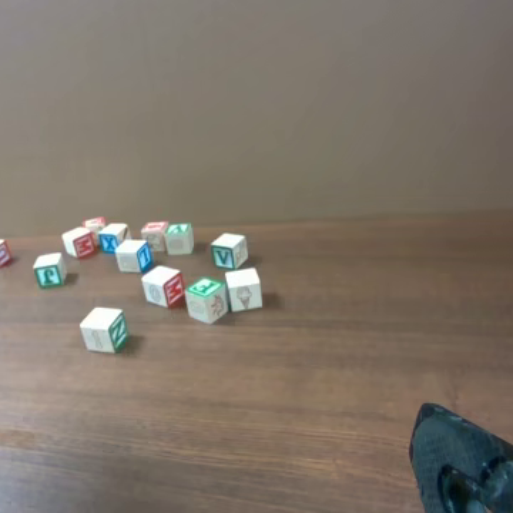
Question: From the camera's view, which side of the neighbour cube at (230, 247) should I push, left or right, to slide it away from the red-faced cube at (77, 237)?
Answer: Left.

Question: The arm sets a ruler down so it separates the cat cube at (204, 294) from the red-faced cube at (77, 237). Which side of the ruler is the cat cube at (204, 294) on in the image, right or left?
Answer: Right.

